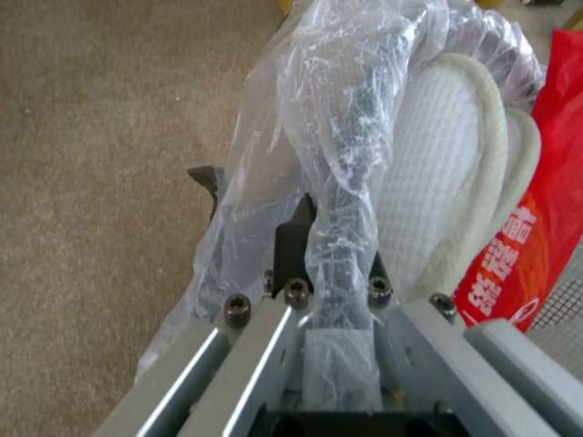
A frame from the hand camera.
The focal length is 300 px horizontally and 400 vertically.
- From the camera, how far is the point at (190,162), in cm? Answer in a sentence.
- It's 45.1 centimetres away.
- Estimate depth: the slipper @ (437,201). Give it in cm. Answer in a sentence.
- It's about 13.7 centimetres away.
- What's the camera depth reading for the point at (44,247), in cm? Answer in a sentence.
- I'd say 34.3 centimetres.
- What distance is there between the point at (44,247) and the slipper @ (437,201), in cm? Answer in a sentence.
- My estimate is 41.1 centimetres.
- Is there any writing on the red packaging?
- Yes, there is.
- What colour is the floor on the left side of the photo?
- Brownish tan
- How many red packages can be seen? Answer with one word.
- One
